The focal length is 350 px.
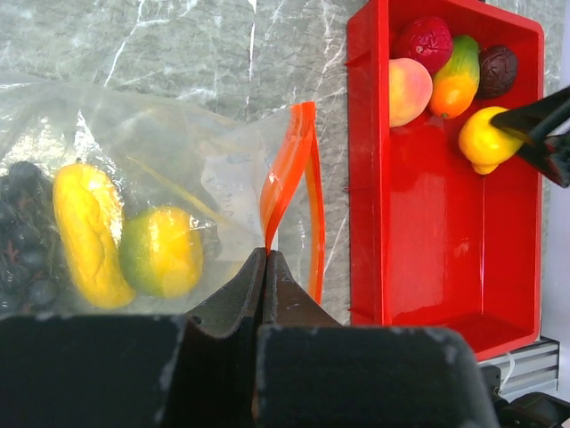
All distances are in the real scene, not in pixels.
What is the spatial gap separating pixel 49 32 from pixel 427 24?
380 mm

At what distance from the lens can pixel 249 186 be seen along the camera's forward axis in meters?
0.366

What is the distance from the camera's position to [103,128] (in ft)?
0.994

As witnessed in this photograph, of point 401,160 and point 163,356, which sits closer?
point 163,356

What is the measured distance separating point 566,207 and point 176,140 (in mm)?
714

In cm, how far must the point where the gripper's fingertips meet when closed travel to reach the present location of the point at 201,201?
21.1

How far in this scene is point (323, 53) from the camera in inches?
15.79

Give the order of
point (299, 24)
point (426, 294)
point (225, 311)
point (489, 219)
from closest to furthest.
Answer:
point (225, 311), point (299, 24), point (426, 294), point (489, 219)

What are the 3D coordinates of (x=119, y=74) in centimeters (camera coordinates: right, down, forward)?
(-14.6, -12.6, 30.7)

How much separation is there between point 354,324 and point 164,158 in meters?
0.285

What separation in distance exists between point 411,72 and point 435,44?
63 millimetres

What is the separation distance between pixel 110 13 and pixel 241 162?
0.174 m

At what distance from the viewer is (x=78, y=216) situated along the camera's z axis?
258mm

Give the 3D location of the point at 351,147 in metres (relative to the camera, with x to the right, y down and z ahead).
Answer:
(0.080, -0.081, 0.412)

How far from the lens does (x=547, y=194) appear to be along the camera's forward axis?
66.0cm

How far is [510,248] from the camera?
504 mm

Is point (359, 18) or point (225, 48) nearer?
point (225, 48)

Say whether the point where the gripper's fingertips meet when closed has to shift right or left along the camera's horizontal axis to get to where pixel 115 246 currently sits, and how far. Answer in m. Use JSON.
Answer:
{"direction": "left", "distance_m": 0.125}

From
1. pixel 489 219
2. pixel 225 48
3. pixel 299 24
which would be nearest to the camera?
pixel 225 48

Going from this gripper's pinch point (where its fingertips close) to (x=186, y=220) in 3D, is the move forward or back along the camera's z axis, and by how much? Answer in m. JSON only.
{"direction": "forward", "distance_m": 0.132}

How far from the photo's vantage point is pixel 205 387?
48 mm

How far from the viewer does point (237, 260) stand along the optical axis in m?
0.365

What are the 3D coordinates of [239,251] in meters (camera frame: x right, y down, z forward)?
(-0.047, 0.036, 0.365)

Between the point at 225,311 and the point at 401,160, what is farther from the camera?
the point at 401,160

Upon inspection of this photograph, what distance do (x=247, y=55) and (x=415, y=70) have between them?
181 mm

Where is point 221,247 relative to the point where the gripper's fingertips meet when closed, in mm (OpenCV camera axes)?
(-58, 14, 208)

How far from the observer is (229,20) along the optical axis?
0.350 m
